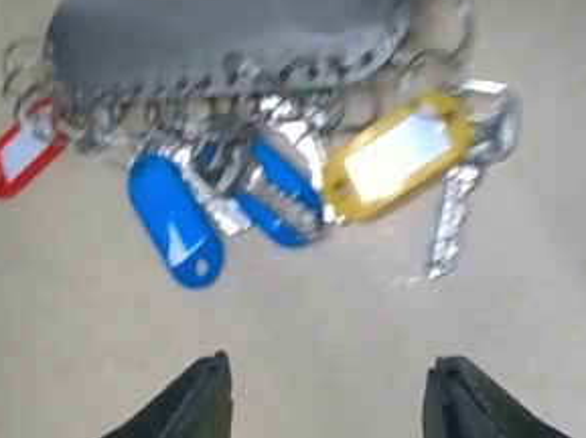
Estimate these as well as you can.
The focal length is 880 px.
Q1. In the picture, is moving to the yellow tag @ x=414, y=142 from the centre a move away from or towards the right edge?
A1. towards

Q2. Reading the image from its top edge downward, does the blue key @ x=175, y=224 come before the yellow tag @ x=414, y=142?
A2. no

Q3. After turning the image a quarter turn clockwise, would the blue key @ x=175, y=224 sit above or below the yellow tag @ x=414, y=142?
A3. above

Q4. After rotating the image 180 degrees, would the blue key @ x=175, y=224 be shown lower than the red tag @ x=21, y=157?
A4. no

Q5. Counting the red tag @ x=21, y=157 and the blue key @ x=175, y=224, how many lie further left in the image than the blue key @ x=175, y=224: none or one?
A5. one

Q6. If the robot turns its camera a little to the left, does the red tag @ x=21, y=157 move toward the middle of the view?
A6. yes

